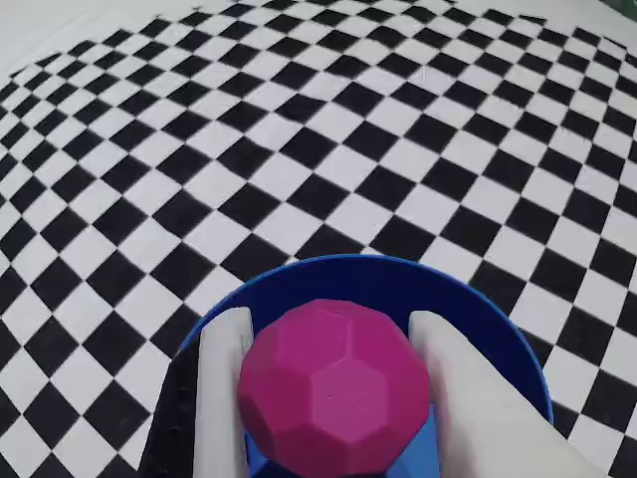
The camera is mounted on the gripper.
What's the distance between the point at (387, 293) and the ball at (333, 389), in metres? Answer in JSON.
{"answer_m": 0.088}

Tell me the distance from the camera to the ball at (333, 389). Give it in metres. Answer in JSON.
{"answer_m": 0.078}

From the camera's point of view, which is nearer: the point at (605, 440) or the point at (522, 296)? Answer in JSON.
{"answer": "point at (605, 440)"}

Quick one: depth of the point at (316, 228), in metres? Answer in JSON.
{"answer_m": 0.211}

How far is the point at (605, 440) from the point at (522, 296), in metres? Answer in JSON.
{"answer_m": 0.066}

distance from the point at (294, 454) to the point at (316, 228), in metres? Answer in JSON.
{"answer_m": 0.139}

